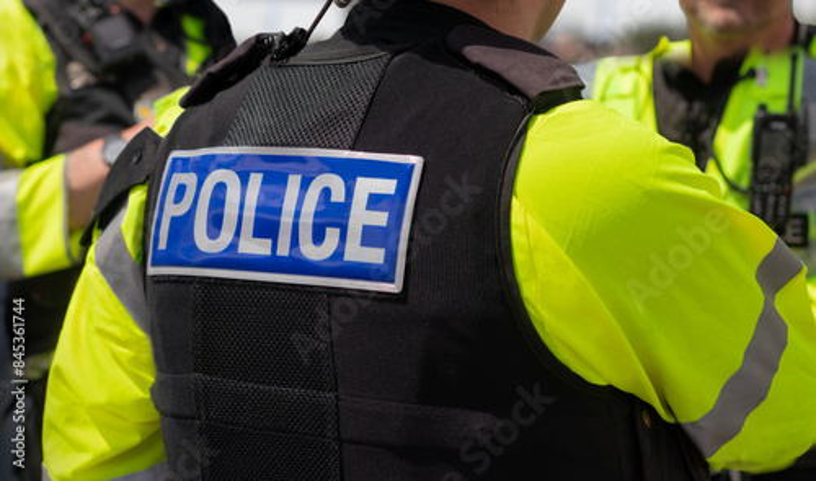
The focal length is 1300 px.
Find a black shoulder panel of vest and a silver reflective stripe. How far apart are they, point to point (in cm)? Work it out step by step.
Black shoulder panel of vest: pixel (518, 64), depth: about 119.2 cm
Silver reflective stripe: pixel (753, 361), depth: about 117.2 cm
Offset across the image: about 34.2 cm
Depth offset = 119.2 - 117.2 = 2.0 cm
Straight-line distance = sqrt(offset across the image^2 + depth offset^2) = sqrt(34.2^2 + 2.0^2) = 34.3 cm
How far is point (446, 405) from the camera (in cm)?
117.4
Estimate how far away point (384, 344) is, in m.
1.184
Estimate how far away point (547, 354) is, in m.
1.140
